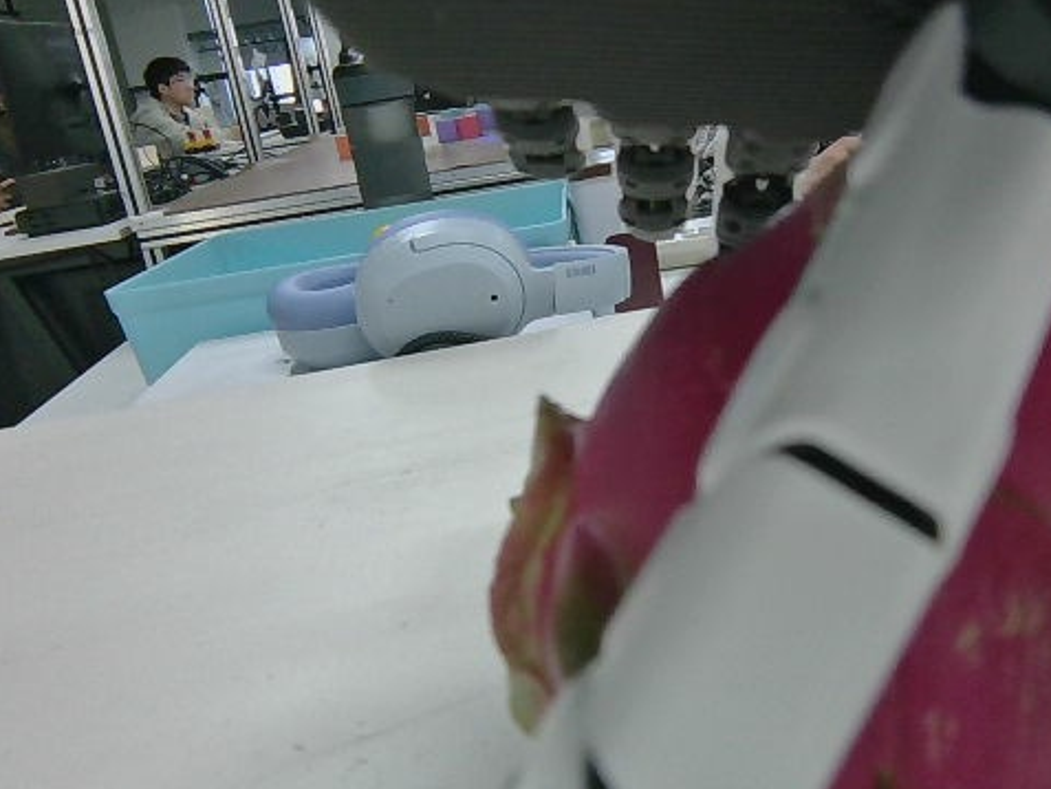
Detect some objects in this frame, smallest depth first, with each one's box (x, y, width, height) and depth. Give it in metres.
1. white headphones: [269, 212, 361, 156]; 0.509 m
2. light blue plastic bin: [106, 181, 465, 200]; 0.690 m
3. dark gray tumbler: [333, 62, 99, 147]; 0.978 m

